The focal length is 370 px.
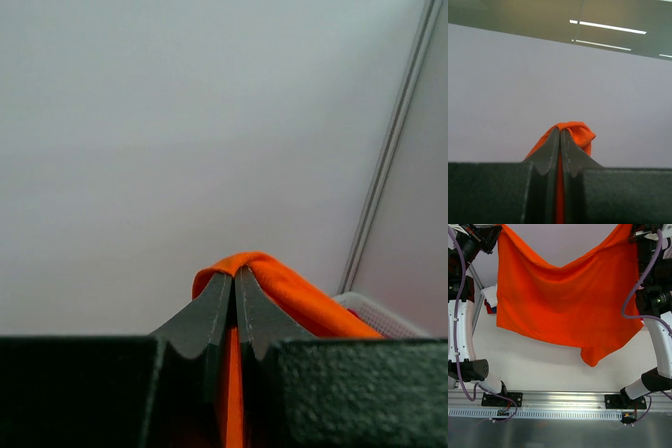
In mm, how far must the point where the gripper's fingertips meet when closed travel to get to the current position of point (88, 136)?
374

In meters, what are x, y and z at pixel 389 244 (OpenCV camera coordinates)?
(0.457, 0.058, 0.989)

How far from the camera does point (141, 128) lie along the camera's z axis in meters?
0.497

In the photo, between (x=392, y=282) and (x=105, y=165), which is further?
(x=392, y=282)

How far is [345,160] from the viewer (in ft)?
2.762

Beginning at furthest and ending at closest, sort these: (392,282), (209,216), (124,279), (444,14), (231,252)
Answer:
(392,282), (444,14), (231,252), (209,216), (124,279)

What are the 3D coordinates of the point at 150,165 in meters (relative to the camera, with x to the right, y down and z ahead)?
(-0.105, -0.084, 0.527)

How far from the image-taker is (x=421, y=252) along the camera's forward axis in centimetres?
92.5

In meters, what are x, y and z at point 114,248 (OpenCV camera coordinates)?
(-0.161, 0.037, 0.545)

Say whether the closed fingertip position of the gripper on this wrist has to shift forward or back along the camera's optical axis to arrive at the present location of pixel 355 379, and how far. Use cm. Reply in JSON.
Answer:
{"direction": "back", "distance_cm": 11.9}

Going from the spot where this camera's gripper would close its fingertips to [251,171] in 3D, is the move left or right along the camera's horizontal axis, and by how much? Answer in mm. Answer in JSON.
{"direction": "right", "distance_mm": 46}

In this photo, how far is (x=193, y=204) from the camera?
0.608m

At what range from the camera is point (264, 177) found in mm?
691

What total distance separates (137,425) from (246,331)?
5.3 centimetres

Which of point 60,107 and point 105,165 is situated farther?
point 105,165

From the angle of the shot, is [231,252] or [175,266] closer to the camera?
[175,266]

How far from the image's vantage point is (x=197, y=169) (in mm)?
583

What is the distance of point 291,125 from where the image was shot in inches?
26.82

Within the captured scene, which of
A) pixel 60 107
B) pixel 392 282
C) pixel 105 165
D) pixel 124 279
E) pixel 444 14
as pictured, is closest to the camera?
pixel 60 107

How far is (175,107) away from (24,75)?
7.54 inches

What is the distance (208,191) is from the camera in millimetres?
618

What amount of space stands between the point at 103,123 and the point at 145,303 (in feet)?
1.012

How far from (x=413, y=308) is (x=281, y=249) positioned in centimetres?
44.7

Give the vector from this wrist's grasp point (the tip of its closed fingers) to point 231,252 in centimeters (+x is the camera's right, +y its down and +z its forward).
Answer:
(1.2, 3.6, 56.6)

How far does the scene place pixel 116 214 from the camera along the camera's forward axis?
52.5 cm

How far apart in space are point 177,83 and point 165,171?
12.4 cm

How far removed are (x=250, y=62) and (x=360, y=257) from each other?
2.319ft
